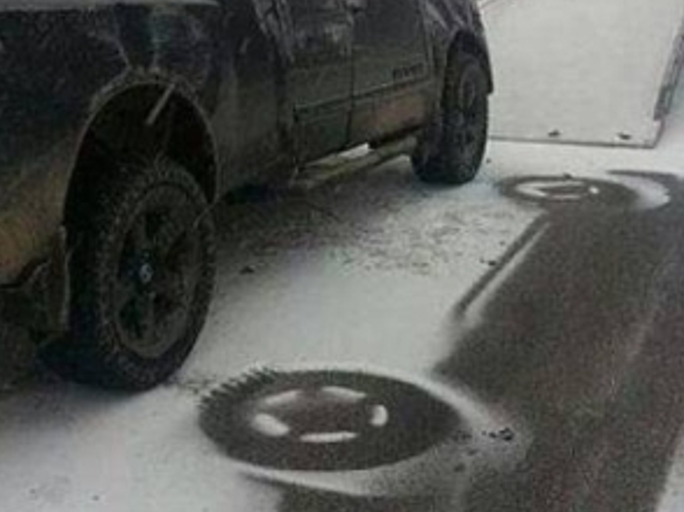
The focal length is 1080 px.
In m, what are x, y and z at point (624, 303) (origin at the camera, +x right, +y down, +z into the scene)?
(1.24, 0.21, 4.84)

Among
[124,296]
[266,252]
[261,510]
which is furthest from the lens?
[266,252]

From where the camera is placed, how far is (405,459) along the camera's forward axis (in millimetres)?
3398

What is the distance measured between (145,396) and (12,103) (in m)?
1.25

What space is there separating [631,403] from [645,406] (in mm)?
47

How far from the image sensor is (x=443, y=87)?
260 inches

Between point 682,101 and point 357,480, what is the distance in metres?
7.59

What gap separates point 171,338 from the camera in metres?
3.90

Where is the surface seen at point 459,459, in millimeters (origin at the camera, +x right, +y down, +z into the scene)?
(365, 634, 3413)

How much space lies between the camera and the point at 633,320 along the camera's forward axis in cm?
465

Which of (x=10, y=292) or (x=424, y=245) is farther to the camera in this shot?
(x=424, y=245)

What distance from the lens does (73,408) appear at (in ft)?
12.3

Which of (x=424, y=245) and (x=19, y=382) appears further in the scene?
(x=424, y=245)

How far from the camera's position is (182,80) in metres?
3.80

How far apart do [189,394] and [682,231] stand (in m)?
3.23

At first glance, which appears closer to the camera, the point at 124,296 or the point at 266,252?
the point at 124,296

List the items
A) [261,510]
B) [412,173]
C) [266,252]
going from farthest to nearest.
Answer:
[412,173]
[266,252]
[261,510]

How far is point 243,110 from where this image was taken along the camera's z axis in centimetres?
424

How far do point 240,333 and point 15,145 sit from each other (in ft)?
5.28

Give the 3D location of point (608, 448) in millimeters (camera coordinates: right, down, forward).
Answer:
(848, 611, 3512)

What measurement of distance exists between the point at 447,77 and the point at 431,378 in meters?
3.13

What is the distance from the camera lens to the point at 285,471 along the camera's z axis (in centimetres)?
332

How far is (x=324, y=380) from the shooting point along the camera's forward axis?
3.99 metres
